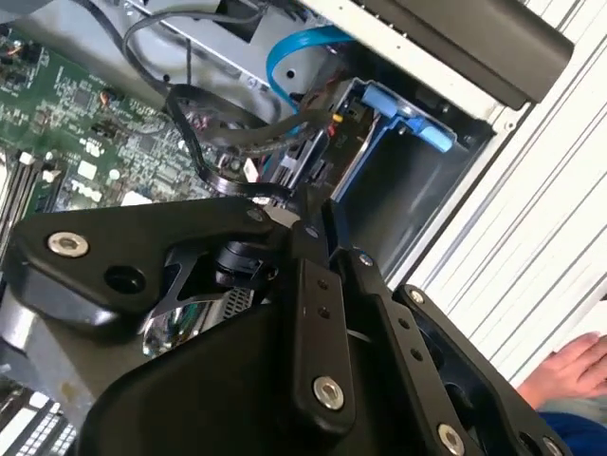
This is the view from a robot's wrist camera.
1. How far apart are the spot at pixel (242, 257) and the spot at pixel (150, 29) in real space, point to point?
A: 10.5 inches
B: 20.6 inches
C: 5.4 inches
A: 10.5 inches
2. distance from camera to the spot at pixel (100, 133)?
A: 5.6 inches
B: 2.6 inches
C: 25.9 inches
D: 12.1 inches
D: 12.1 inches
3. Give me the depth of the spot at pixel (150, 29).
A: 4.1 inches
B: 11.5 inches
C: 8.2 inches
D: 5.8 inches
B: 11.5 inches
4. Which has the larger depth value, the spot at pixel (115, 282) or the spot at pixel (242, 257)?
A: the spot at pixel (242, 257)
B: the spot at pixel (115, 282)
A: the spot at pixel (242, 257)
